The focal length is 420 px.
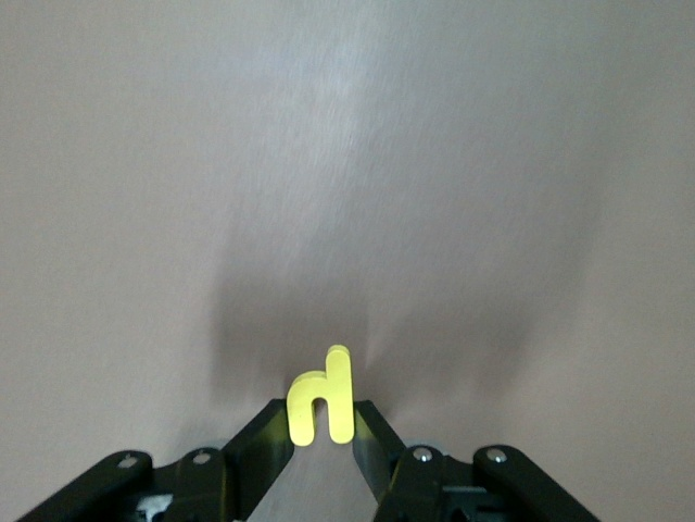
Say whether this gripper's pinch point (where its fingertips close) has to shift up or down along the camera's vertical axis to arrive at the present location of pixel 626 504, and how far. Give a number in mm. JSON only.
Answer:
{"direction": "down", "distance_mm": 34}

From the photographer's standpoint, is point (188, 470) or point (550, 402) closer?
point (188, 470)

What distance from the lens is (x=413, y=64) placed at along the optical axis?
0.527 feet

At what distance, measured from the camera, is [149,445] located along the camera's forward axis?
15.9 cm

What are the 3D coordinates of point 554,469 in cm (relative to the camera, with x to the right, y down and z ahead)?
(7.9, 8.0, 16.2)

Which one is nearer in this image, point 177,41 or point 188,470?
point 188,470

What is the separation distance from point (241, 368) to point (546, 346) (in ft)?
0.385

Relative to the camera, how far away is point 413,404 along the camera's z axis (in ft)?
0.527

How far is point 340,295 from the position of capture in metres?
0.160

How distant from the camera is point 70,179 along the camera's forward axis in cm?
15.9

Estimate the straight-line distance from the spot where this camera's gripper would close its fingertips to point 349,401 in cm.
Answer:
2.6

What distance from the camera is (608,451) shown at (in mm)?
162

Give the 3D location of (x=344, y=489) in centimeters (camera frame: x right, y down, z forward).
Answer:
(-0.2, 8.7, 16.0)

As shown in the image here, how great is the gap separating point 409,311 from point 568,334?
0.062m

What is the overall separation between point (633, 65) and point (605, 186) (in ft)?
0.159

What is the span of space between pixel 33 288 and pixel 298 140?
0.379 ft

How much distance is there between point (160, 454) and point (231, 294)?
67 mm

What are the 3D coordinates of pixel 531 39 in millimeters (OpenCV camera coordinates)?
(70, -86, 161)

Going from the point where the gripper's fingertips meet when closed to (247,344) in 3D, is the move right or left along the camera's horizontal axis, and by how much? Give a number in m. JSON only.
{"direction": "left", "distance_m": 0.028}

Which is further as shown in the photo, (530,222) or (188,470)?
(530,222)

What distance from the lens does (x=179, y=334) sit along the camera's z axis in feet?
0.523

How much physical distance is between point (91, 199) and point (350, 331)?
110 mm

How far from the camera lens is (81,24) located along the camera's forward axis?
0.521 ft

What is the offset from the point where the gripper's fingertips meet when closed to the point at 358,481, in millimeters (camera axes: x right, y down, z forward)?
(14, 24, -3)

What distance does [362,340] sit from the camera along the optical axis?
0.526 feet
